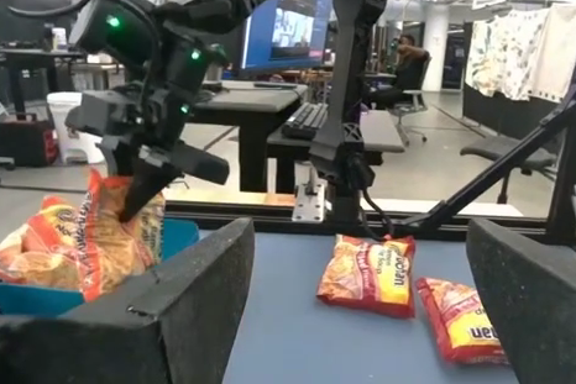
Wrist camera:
<question>Left or right of the gripper: the orange packet at (365, 283)?</question>
<answer>right</answer>
<question>depth from camera for the orange packet at (365, 283)
In m, please. Just the number.</question>
<answer>0.467</answer>
<question>Looking through the gripper camera, what's the vertical distance between the gripper's aim line and the orange packet at (365, 283)? In m, please. Just the number. Use signs: + is down.</question>
<answer>+0.233</answer>
